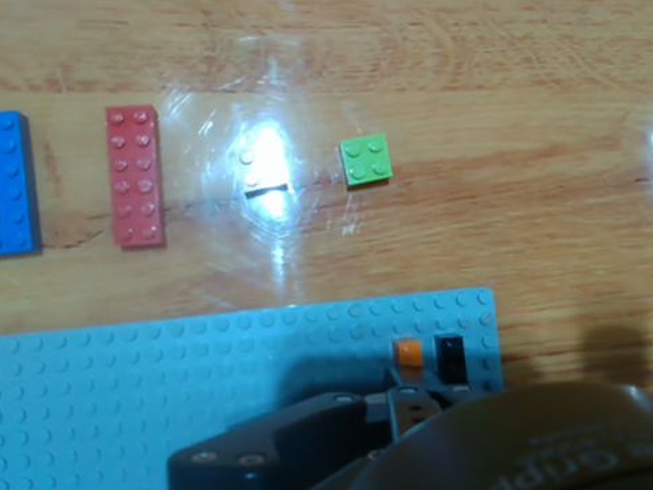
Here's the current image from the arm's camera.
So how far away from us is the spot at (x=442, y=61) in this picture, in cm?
roughly 23.1 cm

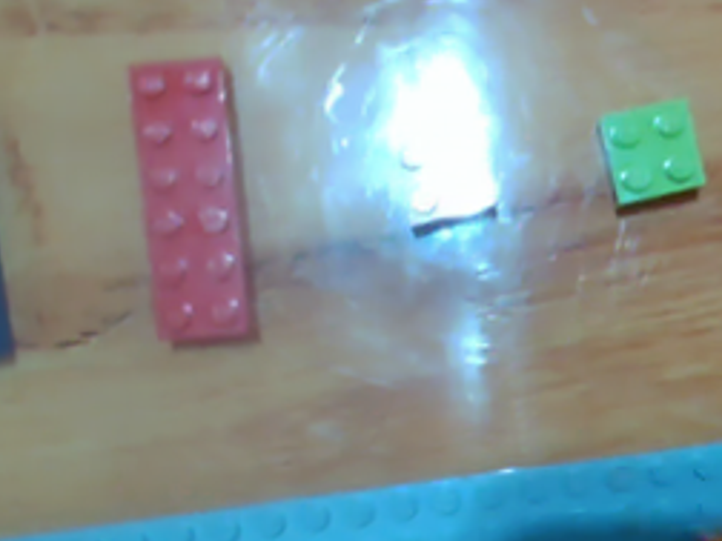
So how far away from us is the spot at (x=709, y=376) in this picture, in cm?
roughly 23.3 cm

